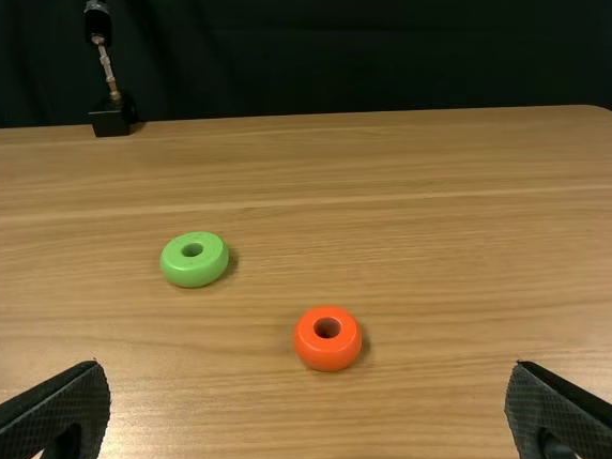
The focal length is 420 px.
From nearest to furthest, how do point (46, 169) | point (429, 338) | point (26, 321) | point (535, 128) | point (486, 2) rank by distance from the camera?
point (429, 338) → point (26, 321) → point (46, 169) → point (535, 128) → point (486, 2)

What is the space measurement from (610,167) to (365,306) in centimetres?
35.8

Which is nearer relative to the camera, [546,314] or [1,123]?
[546,314]

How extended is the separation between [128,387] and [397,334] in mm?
176

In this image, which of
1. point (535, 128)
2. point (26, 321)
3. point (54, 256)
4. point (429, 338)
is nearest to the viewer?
point (429, 338)

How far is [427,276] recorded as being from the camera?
326mm

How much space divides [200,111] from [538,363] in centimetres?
63.1

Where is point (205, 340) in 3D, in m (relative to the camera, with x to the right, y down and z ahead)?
(-0.068, 0.076, 0.281)

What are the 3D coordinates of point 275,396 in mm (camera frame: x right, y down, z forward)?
(-18, 100, 246)

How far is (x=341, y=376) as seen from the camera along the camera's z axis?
0.843 feet

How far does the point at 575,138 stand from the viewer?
1.704ft

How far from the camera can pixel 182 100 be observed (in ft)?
2.314

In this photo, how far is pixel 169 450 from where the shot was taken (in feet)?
0.727

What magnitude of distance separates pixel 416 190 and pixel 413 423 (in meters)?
0.253

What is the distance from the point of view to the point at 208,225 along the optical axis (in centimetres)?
38.9

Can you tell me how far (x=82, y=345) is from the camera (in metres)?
0.280

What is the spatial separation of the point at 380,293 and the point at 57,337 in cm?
23.2

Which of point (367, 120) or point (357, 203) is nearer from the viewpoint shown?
point (357, 203)

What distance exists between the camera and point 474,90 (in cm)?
67.8

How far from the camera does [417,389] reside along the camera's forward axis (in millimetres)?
247

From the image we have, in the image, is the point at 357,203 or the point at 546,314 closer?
the point at 546,314

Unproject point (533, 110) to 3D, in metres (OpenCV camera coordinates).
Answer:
(0.329, -0.172, 0.598)

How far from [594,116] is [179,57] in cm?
62.6
